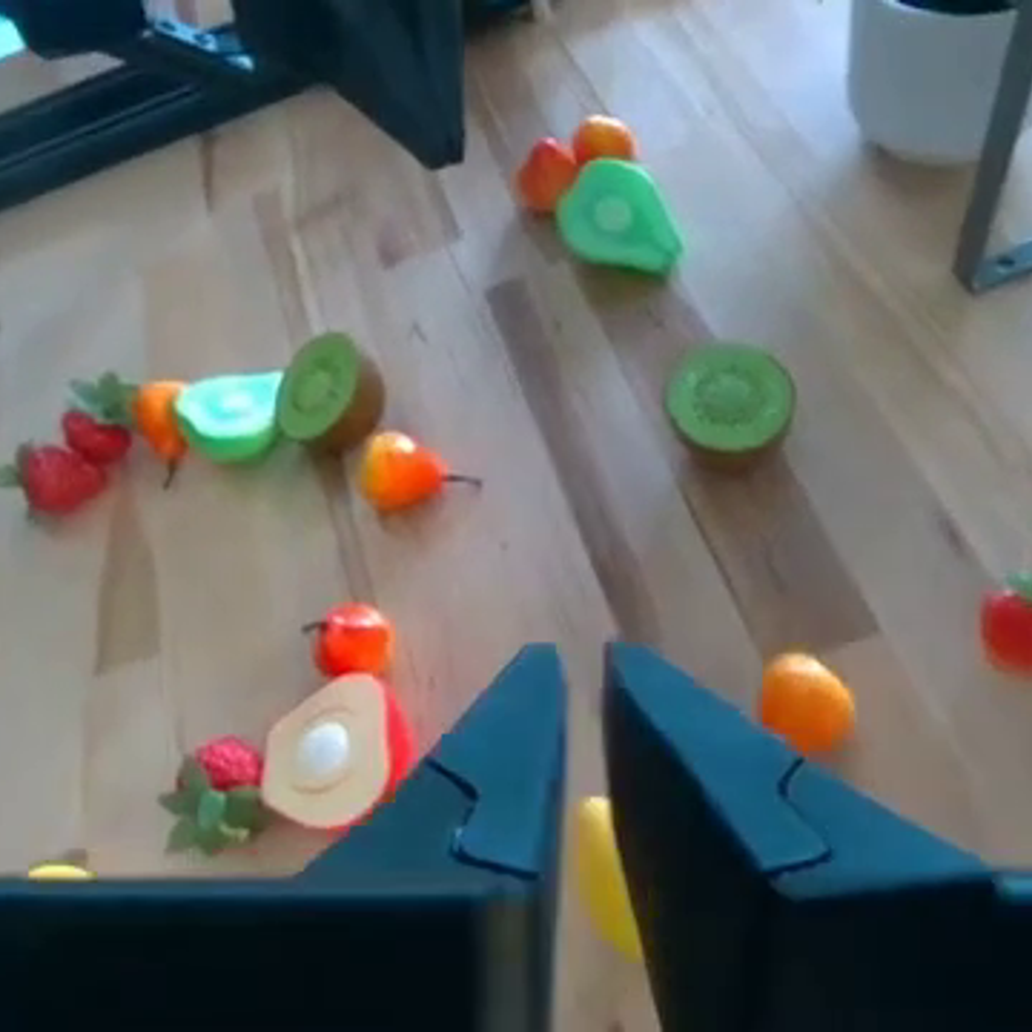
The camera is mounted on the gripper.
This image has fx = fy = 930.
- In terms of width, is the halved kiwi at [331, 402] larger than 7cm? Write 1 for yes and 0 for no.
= 0
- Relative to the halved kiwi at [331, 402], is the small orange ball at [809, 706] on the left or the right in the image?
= right
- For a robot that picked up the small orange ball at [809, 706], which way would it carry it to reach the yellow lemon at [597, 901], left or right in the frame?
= left
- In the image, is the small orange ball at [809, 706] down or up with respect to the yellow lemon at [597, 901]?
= up
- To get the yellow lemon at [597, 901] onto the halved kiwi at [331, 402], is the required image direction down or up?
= up
